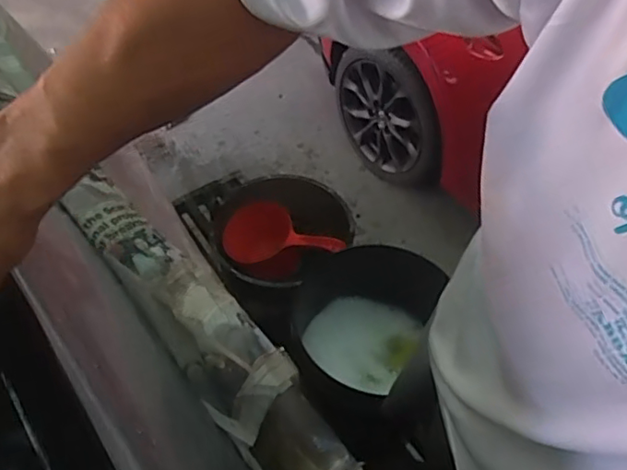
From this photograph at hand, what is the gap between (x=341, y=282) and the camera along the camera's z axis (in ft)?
3.66

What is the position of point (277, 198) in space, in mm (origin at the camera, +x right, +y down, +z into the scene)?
(-79, -78, 1225)

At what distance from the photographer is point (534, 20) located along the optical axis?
0.864ft

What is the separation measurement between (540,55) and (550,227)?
0.09 meters

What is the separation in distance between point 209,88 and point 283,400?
0.29m

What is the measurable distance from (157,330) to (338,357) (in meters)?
0.62

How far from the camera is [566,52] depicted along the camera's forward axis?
248mm

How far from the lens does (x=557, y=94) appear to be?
26.3cm

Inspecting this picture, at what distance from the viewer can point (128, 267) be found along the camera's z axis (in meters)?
0.56

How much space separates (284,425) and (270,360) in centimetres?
5.8

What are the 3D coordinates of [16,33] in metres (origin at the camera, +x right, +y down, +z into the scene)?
(-0.679, -0.460, 1.271)

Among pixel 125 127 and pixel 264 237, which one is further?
pixel 264 237

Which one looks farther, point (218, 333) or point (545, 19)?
point (218, 333)

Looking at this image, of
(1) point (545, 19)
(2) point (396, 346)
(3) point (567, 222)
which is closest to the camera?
(1) point (545, 19)

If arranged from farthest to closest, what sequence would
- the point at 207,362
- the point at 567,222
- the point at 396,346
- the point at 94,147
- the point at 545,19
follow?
the point at 396,346
the point at 207,362
the point at 94,147
the point at 567,222
the point at 545,19

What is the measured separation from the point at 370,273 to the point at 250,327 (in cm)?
57.8

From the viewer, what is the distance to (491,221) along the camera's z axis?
15.05 inches

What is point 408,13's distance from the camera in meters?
0.28

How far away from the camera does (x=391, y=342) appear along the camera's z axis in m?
1.14

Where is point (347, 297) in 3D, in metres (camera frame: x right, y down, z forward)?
(0.066, 0.125, 1.155)

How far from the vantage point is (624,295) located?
10.58 inches

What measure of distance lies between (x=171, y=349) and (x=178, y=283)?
6.4 cm

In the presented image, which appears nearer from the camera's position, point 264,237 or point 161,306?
point 161,306
